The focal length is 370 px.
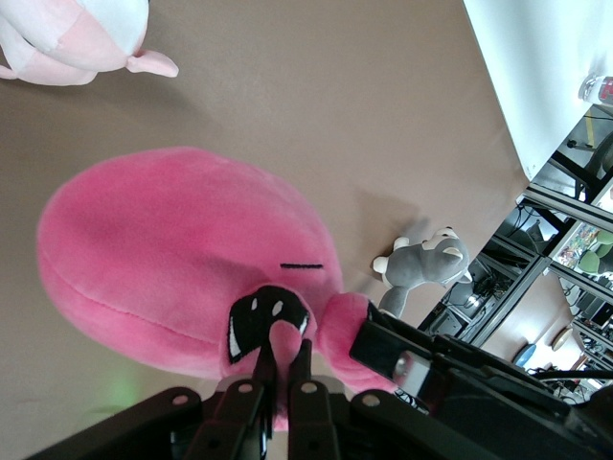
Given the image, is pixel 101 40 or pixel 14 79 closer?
pixel 101 40

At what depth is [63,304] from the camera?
7.27 inches

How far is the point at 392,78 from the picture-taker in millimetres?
651

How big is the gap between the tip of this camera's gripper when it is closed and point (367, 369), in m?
0.058

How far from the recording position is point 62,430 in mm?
624

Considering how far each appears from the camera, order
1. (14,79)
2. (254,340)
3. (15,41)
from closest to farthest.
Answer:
(254,340), (15,41), (14,79)

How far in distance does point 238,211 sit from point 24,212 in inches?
15.21

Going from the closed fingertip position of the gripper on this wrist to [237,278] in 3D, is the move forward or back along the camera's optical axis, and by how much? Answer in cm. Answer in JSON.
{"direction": "forward", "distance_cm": 2.9}

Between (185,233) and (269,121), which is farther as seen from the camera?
(269,121)

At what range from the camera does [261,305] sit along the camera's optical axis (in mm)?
168

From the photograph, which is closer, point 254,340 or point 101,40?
point 254,340

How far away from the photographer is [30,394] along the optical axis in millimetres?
558

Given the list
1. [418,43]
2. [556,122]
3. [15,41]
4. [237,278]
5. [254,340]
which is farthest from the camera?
[556,122]

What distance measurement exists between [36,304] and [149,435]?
1.703 ft

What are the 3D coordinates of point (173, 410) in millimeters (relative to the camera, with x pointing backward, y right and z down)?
(-106, -39, 51)

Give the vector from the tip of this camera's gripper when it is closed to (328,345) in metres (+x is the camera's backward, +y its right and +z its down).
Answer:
(-0.037, 0.020, -0.002)

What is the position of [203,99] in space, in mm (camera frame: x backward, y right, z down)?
(-492, -141, -180)

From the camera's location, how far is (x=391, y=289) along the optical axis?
2.947ft

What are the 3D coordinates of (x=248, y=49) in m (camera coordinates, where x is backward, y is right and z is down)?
(-0.493, -0.081, -0.247)

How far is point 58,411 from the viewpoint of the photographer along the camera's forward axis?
0.600 m

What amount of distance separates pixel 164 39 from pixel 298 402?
0.459 m

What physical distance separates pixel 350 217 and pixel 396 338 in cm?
57.1

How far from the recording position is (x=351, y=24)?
0.558 metres

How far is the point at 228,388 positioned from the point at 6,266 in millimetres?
487

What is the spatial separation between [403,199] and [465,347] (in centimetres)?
64.5

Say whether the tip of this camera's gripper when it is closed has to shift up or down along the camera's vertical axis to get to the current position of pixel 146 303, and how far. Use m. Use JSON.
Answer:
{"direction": "up", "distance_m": 0.028}

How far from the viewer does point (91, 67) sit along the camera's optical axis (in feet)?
1.002
